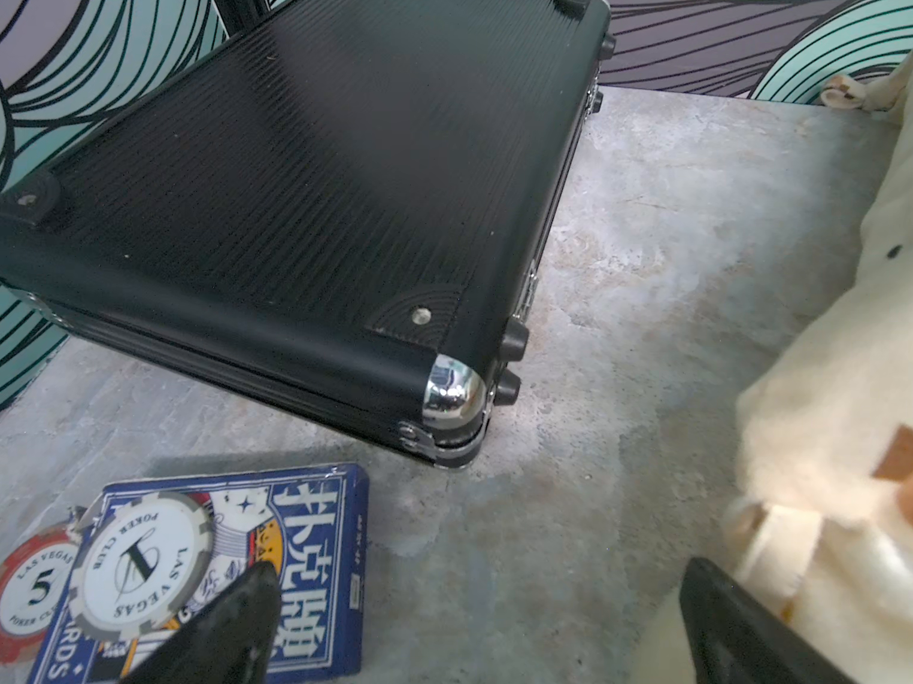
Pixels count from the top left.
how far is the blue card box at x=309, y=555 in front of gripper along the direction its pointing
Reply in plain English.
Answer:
It's 25 millimeters.
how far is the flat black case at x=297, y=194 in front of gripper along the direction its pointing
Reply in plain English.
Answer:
It's 107 millimeters.
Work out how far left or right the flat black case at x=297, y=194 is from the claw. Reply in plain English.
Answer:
From here, 74 millimeters to the left.
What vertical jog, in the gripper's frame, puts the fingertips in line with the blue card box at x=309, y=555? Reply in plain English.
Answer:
Go 30 millimeters down.
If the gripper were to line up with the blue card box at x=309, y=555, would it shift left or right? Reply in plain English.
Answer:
Left, no doubt.
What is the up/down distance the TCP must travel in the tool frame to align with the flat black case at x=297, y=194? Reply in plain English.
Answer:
About 64 millimeters up.
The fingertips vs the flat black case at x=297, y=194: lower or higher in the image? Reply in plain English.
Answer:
In the image, the fingertips appear lower than the flat black case at x=297, y=194.
